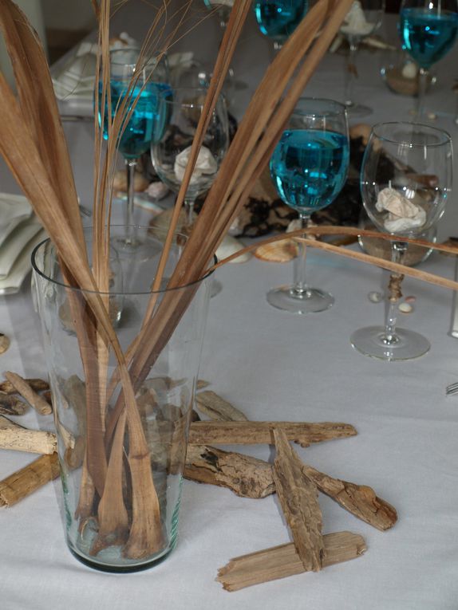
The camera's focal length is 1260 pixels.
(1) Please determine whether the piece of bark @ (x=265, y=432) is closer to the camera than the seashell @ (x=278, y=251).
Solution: Yes.
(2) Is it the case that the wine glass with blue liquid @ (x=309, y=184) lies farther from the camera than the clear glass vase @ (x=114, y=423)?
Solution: Yes.
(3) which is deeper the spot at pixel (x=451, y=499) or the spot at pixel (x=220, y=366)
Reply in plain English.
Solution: That's the spot at pixel (x=220, y=366).
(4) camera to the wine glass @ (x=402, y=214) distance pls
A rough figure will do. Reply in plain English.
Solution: Roughly 43 inches from the viewpoint.
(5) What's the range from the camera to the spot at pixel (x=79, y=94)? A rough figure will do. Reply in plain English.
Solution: Roughly 68 inches from the viewpoint.
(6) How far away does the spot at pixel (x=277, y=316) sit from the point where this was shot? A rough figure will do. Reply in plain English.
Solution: Roughly 47 inches.
